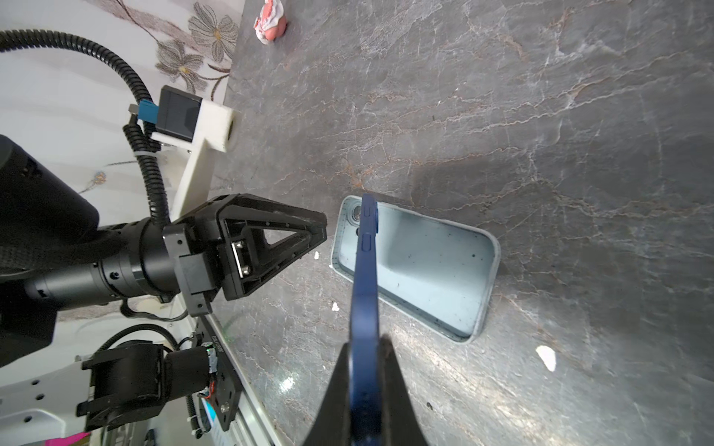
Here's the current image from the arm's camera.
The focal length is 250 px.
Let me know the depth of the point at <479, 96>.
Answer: I'd estimate 188 millimetres.
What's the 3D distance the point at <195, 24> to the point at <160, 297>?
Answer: Around 612 millimetres.
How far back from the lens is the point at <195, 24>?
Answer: The point at <195, 24> sits about 558 millimetres away.
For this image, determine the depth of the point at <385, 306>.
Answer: About 220 millimetres.
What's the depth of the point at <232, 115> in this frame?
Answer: 185 millimetres from the camera.
